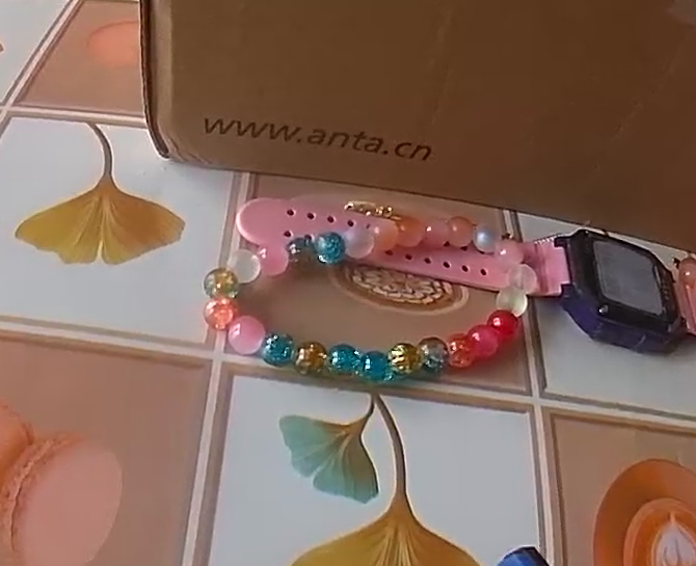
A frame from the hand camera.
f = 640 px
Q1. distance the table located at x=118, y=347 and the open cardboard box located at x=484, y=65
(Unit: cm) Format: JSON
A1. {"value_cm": 14.1}

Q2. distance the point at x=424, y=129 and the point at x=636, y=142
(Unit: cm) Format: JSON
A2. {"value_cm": 8.0}

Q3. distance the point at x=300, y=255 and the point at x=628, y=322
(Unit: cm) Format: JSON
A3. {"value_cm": 11.6}

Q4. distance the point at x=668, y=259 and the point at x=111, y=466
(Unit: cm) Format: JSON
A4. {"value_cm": 23.6}

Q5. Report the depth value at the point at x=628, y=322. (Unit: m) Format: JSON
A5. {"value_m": 0.209}

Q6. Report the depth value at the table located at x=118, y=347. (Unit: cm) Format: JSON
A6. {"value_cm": 17.3}

